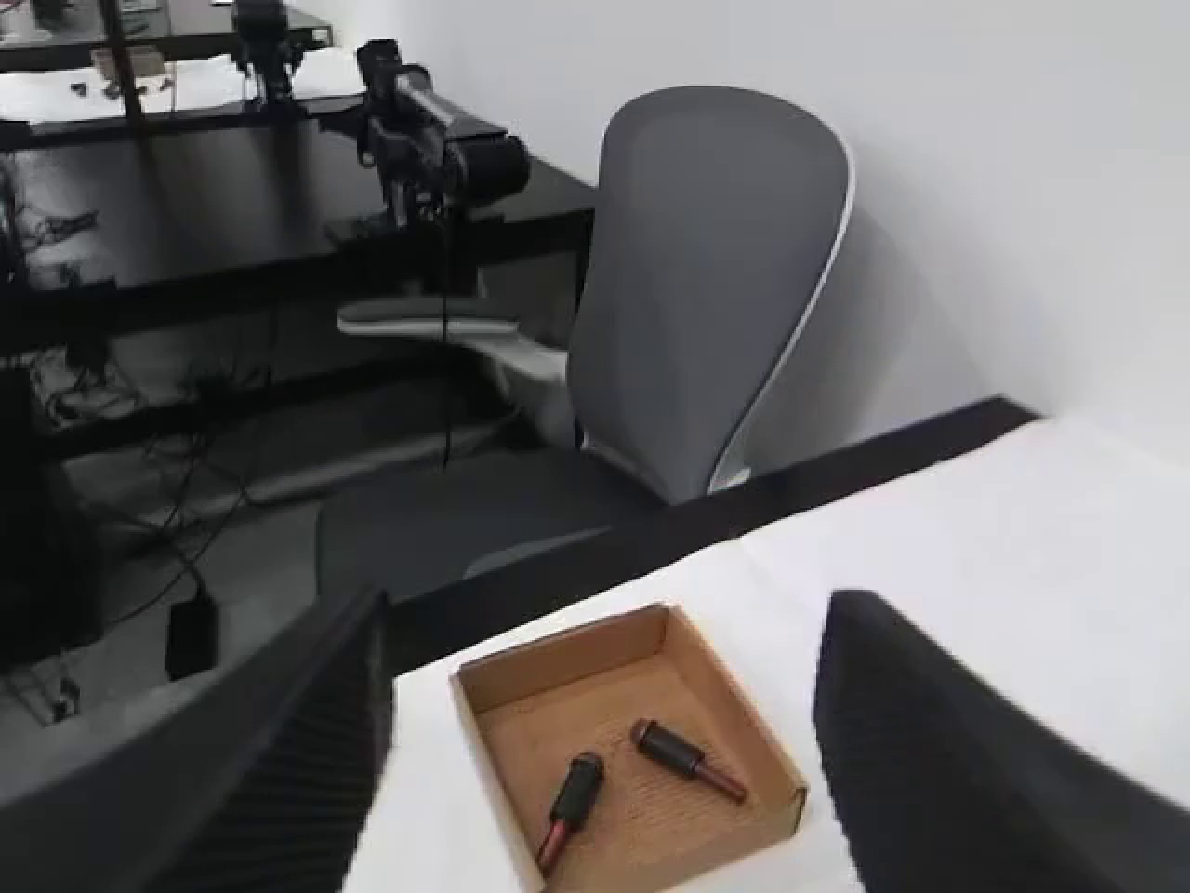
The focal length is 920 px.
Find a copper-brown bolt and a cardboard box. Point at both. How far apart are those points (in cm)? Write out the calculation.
Copper-brown bolt: pixel (666, 748), depth ≈ 52.8 cm
Cardboard box: pixel (543, 702), depth ≈ 57.4 cm
Gap across the image ≈ 7.4 cm
Depth gap = 57.4 − 52.8 = 4.6 cm
Straight-line distance = √(gap across the image² + depth gap²) = √(7.4² + 4.6²) = 8.7 cm
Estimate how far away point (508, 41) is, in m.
1.674
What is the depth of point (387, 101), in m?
1.255
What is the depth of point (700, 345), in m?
1.022
